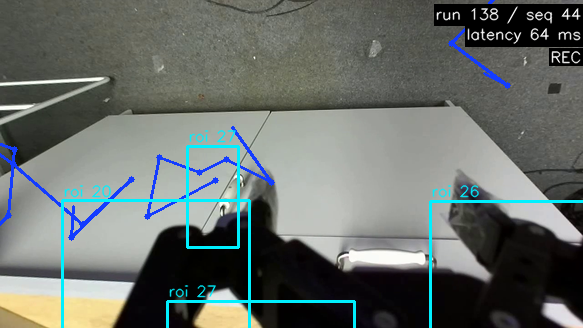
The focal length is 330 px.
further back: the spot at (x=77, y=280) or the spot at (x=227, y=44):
spot at (x=227, y=44)
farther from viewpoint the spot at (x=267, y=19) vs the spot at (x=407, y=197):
spot at (x=267, y=19)
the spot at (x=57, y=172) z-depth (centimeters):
81.2
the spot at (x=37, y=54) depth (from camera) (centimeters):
108.6
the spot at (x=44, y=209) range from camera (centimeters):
68.3
